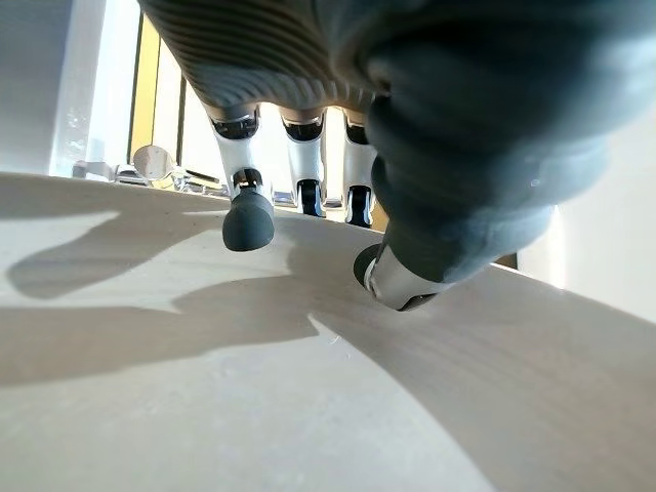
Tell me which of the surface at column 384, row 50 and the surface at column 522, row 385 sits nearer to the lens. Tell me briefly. The surface at column 384, row 50 is in front.
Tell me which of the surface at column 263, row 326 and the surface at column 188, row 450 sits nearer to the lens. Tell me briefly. The surface at column 188, row 450 is in front.
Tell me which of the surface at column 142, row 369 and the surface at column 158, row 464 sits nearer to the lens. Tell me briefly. The surface at column 158, row 464 is in front.
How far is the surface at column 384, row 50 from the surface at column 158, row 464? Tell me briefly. Roughly 4.8 in.
